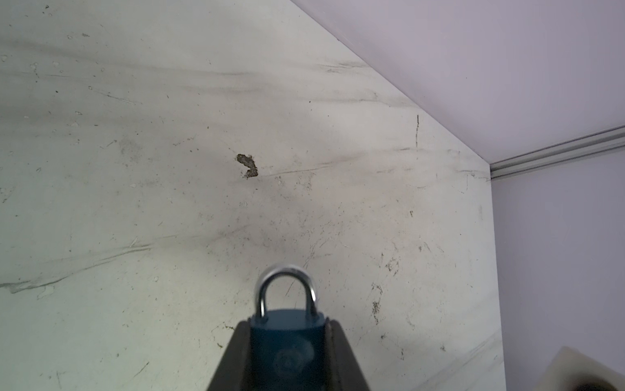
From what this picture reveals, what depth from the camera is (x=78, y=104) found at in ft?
0.757

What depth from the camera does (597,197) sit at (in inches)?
22.79

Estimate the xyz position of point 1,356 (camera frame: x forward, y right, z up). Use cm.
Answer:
(18.0, -21.8, -10.5)

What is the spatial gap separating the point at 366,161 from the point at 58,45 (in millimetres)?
394

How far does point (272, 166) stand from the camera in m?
0.341

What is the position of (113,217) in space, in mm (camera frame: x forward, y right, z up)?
(232, -178, -18)

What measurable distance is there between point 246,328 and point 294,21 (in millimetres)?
436

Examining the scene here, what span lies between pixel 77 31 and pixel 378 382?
501 millimetres

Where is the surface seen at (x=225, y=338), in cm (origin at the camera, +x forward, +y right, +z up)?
(27.2, -8.7, -13.1)

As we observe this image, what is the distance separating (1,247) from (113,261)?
0.073 metres

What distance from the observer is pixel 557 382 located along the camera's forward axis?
0.121 metres

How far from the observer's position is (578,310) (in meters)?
0.551

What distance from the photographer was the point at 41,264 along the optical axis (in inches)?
7.85

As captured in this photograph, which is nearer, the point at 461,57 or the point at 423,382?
the point at 423,382

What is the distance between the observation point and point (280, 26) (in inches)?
15.51

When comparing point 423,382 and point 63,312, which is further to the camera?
point 423,382

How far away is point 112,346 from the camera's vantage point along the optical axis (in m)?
0.218

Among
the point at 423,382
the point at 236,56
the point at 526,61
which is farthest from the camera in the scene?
the point at 526,61

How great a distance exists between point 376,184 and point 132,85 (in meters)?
0.350

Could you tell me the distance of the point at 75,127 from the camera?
0.226 metres

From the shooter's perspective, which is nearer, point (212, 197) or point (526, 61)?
point (212, 197)

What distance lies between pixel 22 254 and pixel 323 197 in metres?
0.302

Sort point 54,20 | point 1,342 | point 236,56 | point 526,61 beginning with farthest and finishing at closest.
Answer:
1. point 526,61
2. point 236,56
3. point 54,20
4. point 1,342
